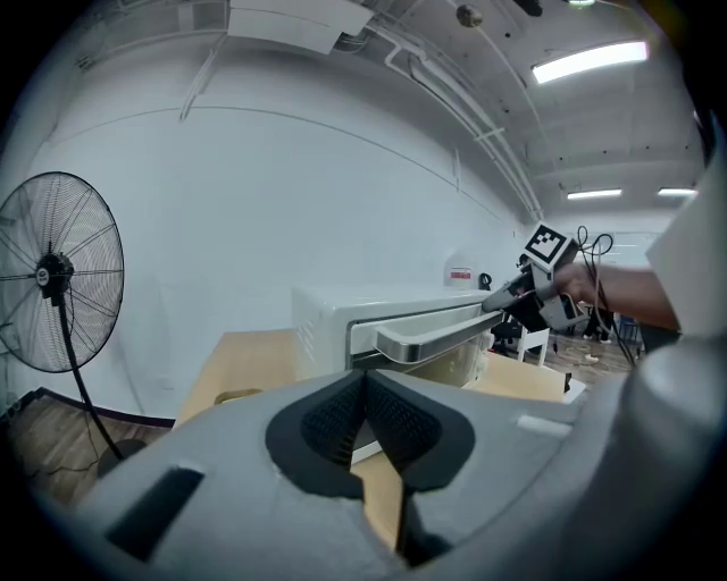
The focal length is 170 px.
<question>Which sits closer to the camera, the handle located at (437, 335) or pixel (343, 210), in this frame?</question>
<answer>The handle located at (437, 335)</answer>
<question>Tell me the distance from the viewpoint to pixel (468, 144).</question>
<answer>Approx. 1.94 m</answer>
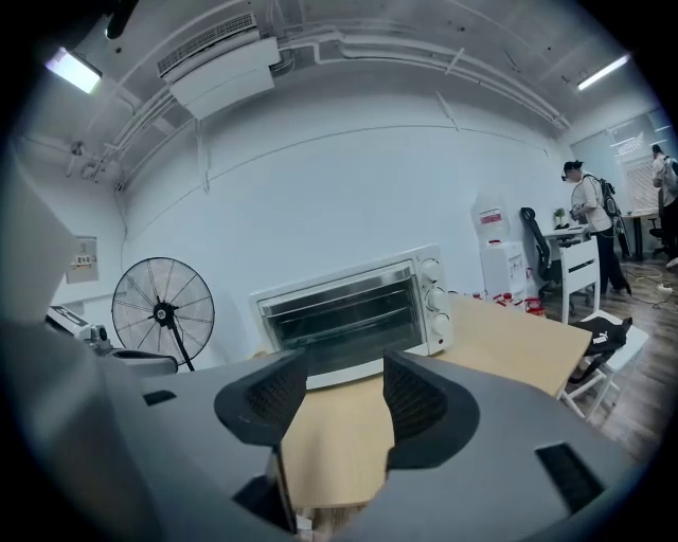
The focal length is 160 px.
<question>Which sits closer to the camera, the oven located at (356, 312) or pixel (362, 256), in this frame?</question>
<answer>The oven located at (356, 312)</answer>
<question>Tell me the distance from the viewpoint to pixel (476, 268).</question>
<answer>Approx. 1.24 m</answer>
